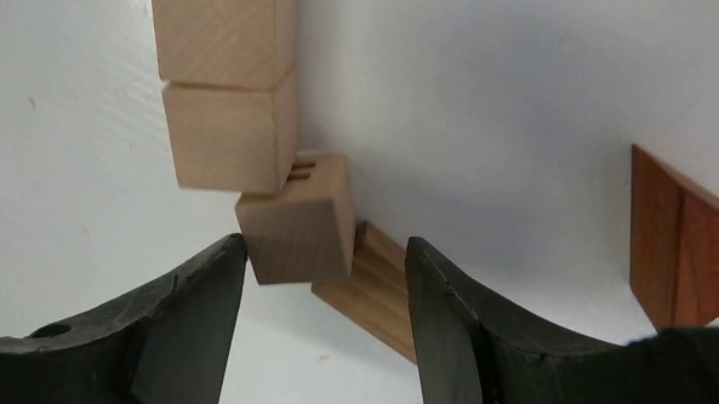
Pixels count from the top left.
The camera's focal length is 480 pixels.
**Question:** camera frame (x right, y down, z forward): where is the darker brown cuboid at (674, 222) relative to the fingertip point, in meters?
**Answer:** (0.096, -0.009, -0.021)

